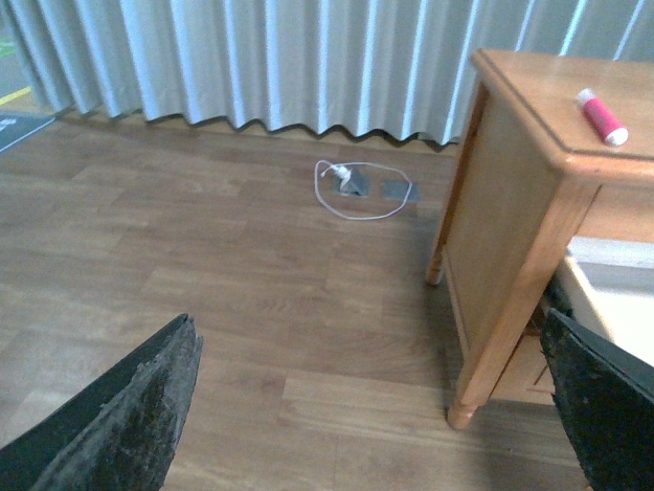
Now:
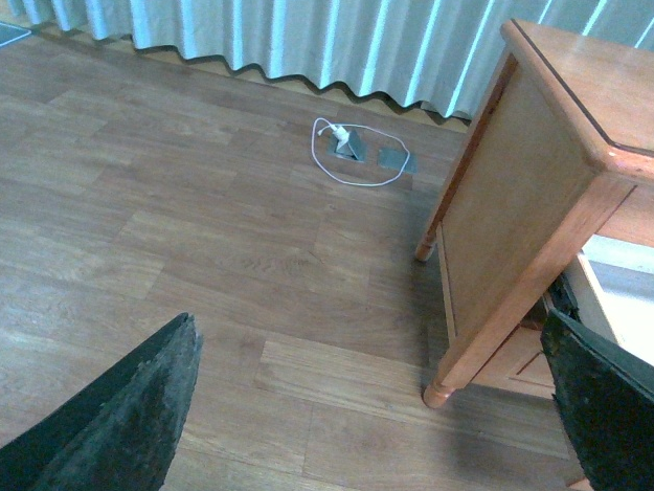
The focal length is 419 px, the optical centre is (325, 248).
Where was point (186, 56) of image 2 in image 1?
[192, 120]
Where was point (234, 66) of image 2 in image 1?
[237, 124]
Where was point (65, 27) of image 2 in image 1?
[83, 110]
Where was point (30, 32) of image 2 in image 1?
[54, 119]
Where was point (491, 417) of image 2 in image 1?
[519, 433]
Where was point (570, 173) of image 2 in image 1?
[540, 181]
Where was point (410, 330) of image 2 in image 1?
[428, 354]
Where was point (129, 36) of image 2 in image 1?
[139, 110]
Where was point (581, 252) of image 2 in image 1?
[567, 254]
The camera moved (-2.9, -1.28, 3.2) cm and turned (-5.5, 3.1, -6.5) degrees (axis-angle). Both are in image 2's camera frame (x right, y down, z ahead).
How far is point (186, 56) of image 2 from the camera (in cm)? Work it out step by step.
Same point in image 1: (192, 120)
Lens distortion: small
Corrected for the turn = (192, 120) rotated by (5.5, -3.1, 6.5) degrees = (180, 55)
Shift in x = 180 - 186 = -6 px, too small to triangulate
Estimated depth ~ 150.0 cm
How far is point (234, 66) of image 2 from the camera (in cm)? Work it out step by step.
Same point in image 1: (237, 124)
Lens distortion: small
Corrected for the turn = (237, 124) rotated by (5.5, -3.1, 6.5) degrees = (227, 66)
Shift in x = 227 - 234 = -7 px, too small to triangulate
Estimated depth ~ 150.6 cm
